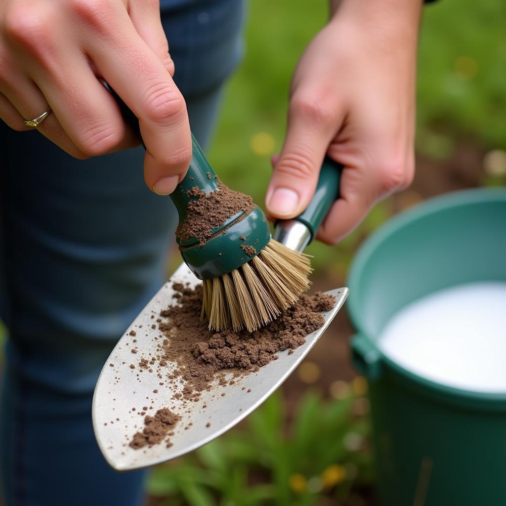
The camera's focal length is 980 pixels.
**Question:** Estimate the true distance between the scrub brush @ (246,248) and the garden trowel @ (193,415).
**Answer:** 8.3 cm.

